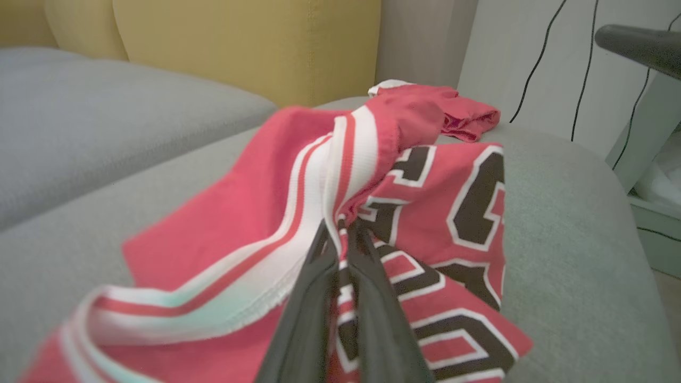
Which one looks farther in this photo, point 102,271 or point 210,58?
point 210,58

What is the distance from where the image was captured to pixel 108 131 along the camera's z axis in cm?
42.5

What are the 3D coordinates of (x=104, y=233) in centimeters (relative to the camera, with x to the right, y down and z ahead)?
(-18.4, 2.3, 19.6)

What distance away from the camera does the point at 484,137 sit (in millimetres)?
364

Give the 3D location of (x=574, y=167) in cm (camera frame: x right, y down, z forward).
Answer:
(28.7, -4.4, 30.9)

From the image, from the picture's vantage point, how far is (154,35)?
0.938 metres

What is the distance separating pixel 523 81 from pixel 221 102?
871 millimetres

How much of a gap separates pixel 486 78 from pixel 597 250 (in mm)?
829

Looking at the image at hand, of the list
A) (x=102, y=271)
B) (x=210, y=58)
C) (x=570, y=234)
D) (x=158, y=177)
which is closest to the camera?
(x=102, y=271)

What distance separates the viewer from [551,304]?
16.2 cm

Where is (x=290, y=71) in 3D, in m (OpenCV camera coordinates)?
(-0.120, -0.317, 0.618)

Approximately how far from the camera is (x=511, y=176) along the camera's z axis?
0.281 m

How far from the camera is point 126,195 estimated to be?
24.6 cm

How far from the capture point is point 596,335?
148mm

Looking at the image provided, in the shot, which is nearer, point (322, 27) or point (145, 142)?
point (145, 142)

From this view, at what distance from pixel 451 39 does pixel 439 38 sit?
3.6 cm

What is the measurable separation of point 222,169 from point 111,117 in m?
0.369

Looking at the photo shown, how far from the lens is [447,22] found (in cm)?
66.0

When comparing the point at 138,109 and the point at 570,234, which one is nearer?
the point at 570,234

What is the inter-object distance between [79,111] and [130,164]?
0.758 feet

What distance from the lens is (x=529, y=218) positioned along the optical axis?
0.226 m

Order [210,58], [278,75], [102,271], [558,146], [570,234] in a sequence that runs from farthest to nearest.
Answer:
1. [210,58]
2. [278,75]
3. [558,146]
4. [570,234]
5. [102,271]

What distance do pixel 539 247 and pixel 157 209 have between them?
31.4 centimetres
